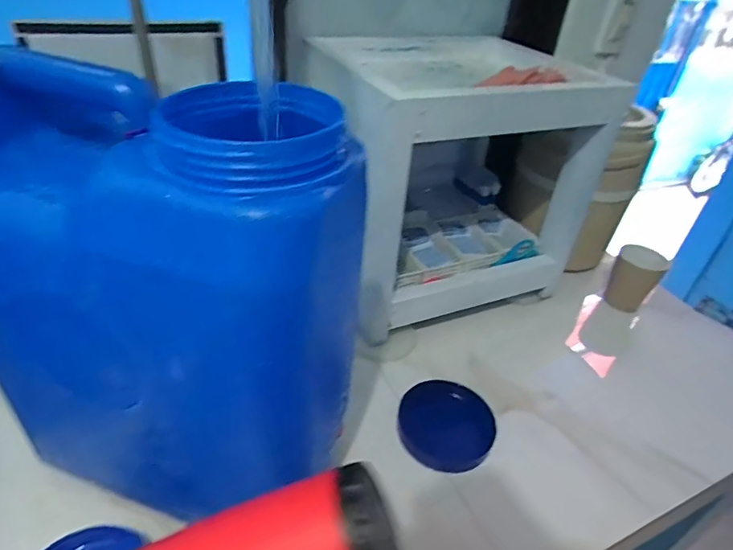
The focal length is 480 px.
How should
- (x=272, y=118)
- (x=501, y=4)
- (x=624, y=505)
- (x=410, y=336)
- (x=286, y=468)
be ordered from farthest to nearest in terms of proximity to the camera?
(x=501, y=4)
(x=410, y=336)
(x=624, y=505)
(x=286, y=468)
(x=272, y=118)

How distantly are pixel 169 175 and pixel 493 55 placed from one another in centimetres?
66.3

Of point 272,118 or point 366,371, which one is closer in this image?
point 272,118

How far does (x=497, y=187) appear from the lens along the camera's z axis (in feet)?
2.827

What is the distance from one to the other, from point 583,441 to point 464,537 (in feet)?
0.725

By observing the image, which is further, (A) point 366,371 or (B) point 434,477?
(A) point 366,371

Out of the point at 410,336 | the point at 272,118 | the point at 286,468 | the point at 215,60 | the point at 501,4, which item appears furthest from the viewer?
the point at 501,4

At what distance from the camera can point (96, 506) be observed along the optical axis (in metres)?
0.500

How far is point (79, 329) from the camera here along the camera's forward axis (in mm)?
317

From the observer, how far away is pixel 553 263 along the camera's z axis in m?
0.782

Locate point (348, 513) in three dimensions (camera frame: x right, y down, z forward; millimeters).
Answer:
(-10, 128, 257)

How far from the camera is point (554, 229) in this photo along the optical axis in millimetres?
767

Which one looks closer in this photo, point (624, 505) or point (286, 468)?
point (286, 468)

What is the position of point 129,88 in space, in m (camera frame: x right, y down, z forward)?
(-0.153, -0.120, 0.308)

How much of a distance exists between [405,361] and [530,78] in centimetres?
40.8

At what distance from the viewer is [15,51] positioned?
31.8cm

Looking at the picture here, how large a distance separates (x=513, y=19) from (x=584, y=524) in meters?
0.779

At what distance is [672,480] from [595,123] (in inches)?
18.77

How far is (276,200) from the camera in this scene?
0.266 m

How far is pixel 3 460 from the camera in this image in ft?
1.695

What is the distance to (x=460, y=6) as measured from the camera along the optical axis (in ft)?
2.582

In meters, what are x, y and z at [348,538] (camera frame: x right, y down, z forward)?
(-0.010, 0.139, 0.251)

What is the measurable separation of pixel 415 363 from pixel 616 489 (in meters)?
0.283
